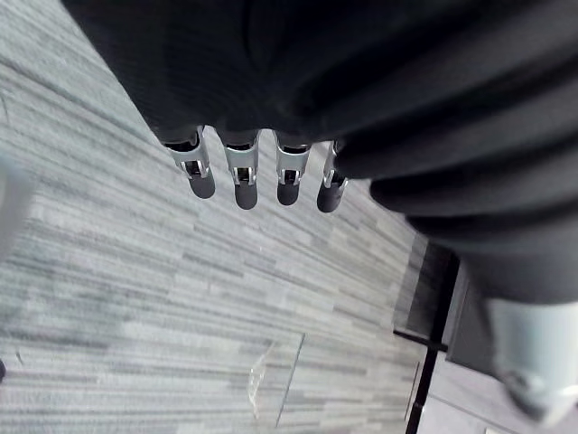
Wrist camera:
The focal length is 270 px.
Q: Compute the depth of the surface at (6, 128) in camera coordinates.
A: 16.6 inches
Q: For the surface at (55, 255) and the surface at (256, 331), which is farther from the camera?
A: the surface at (256, 331)
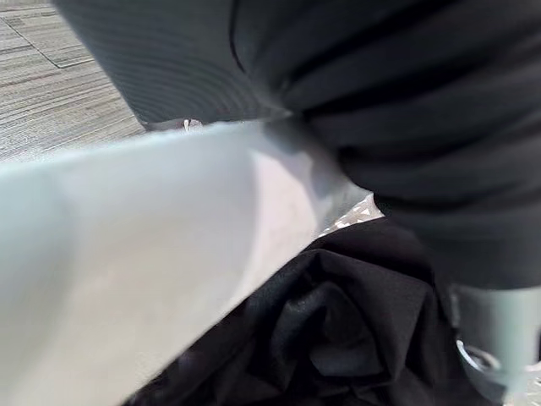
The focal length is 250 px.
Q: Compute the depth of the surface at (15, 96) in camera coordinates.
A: 24.0 inches
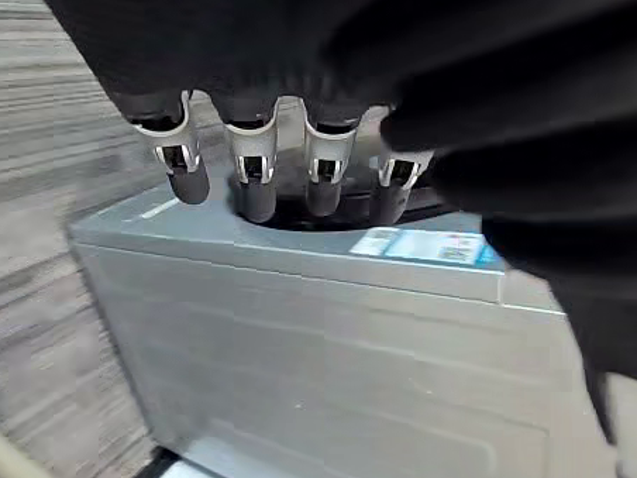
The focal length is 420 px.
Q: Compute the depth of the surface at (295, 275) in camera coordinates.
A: 17.6 inches
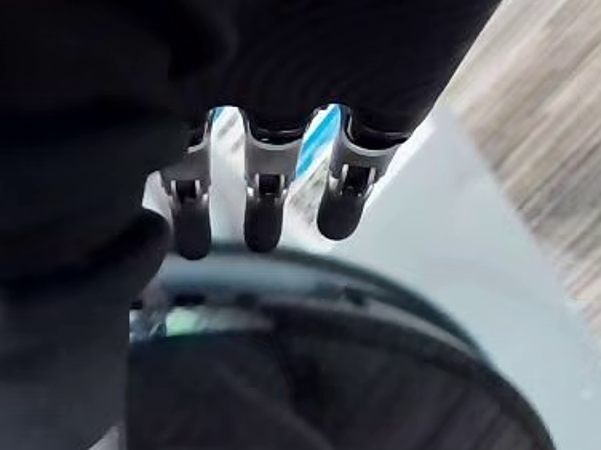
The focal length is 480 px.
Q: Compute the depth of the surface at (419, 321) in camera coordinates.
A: 7.4 inches
